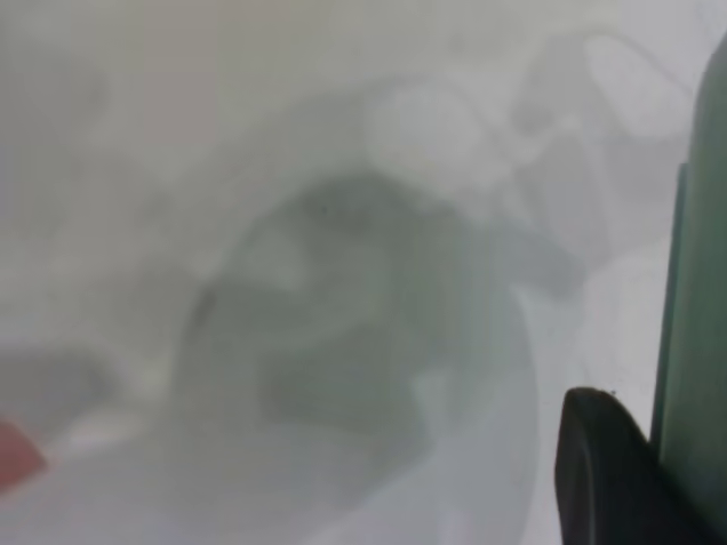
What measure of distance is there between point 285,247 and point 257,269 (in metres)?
0.014

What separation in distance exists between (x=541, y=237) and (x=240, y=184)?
0.457ft

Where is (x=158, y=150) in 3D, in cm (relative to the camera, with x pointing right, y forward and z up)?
(-7.3, 25.1, 4.3)

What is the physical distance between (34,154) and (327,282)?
0.110 meters

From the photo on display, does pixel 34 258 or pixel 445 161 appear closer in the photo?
pixel 34 258

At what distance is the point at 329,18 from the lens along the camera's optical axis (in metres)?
0.278

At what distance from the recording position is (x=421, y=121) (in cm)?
29.2

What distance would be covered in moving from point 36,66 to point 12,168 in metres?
0.034

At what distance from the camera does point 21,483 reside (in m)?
0.221

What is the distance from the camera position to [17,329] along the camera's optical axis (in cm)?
22.6

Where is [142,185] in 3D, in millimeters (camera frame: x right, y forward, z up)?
(-78, 249, 31)

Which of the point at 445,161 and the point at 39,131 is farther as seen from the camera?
the point at 445,161

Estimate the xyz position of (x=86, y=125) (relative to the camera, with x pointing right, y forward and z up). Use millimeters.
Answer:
(-94, 240, 50)

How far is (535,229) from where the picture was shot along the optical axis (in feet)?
1.040

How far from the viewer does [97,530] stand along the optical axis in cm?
23.0

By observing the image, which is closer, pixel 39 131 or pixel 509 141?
pixel 39 131

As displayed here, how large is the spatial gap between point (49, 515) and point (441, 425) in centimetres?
14.8

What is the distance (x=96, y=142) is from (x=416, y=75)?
12.9cm

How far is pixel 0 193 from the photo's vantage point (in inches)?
8.97

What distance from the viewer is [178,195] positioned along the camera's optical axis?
254mm

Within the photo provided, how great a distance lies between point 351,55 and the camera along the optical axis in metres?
0.281
